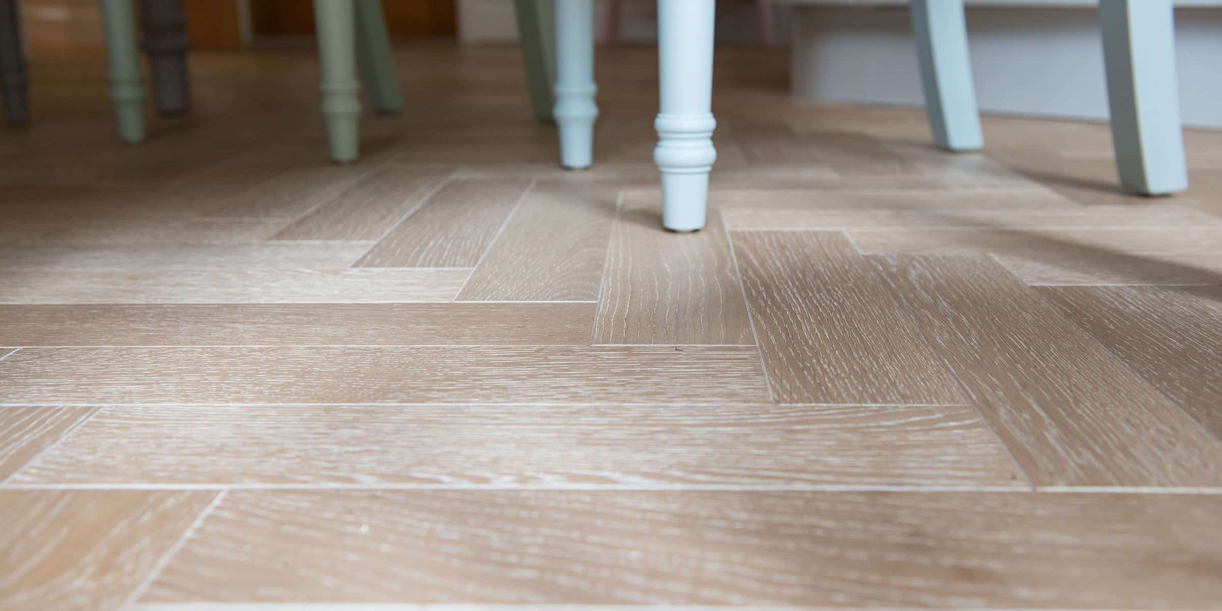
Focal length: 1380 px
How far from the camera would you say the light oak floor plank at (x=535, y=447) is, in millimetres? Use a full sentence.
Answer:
The photo places the light oak floor plank at (x=535, y=447) at a depth of 543 mm.
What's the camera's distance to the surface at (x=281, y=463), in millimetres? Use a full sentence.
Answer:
In this image, the depth of the surface at (x=281, y=463) is roughly 534 mm.
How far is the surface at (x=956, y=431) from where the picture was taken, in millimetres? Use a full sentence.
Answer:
The camera is separated from the surface at (x=956, y=431) by 555 mm.
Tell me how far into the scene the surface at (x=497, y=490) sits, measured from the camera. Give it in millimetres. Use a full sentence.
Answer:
The range from the camera to the surface at (x=497, y=490) is 513 mm.
